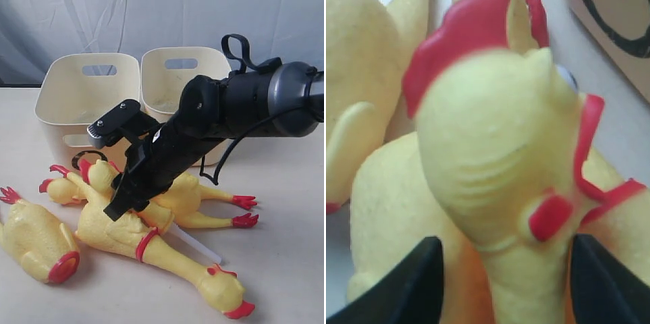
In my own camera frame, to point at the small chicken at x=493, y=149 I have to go up.
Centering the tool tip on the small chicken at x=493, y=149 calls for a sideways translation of 3 mm left.
